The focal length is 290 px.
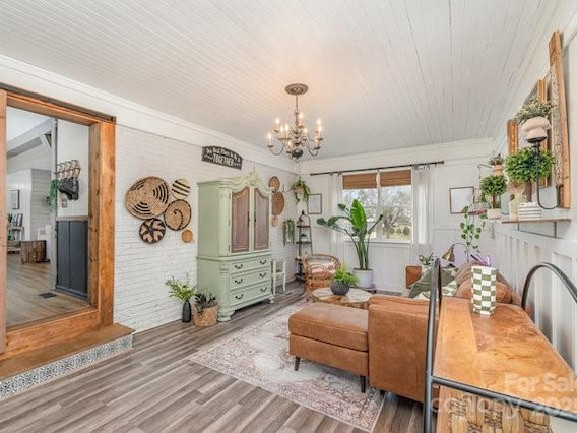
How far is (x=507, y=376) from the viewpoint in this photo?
3.06 ft

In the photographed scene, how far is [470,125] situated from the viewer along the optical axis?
432 centimetres

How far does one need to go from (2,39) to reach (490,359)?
3815 mm

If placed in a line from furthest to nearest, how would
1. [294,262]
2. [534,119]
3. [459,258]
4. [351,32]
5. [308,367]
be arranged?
[294,262] → [459,258] → [308,367] → [351,32] → [534,119]

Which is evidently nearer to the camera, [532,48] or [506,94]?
[532,48]

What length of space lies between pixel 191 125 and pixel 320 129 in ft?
7.65

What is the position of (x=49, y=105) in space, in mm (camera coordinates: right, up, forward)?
(-2339, 1086, 2750)

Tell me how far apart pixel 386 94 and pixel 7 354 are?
452 centimetres

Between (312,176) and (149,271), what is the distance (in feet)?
13.6

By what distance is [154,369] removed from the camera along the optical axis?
268 cm

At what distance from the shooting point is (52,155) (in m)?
4.45

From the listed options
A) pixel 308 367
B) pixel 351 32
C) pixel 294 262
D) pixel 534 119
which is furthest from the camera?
pixel 294 262

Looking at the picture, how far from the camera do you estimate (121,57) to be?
2524mm

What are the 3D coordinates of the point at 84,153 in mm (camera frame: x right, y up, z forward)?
(-2827, 866, 3910)

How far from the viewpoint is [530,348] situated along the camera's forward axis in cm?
117

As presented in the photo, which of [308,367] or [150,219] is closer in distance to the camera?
[308,367]

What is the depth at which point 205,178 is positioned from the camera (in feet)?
14.7

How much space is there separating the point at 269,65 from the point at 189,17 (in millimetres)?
812

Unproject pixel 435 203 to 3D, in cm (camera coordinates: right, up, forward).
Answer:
(269, 23, 528)

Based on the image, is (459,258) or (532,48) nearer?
(532,48)

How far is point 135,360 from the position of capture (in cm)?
283

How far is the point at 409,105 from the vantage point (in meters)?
3.57

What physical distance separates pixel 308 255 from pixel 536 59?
4.35 metres
